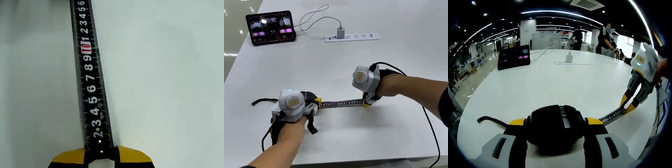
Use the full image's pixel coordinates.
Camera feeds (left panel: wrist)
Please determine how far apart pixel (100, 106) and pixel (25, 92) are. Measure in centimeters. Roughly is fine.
8
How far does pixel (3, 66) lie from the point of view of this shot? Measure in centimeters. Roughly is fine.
14
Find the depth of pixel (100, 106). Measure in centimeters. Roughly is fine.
12
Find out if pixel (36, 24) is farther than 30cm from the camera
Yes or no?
no
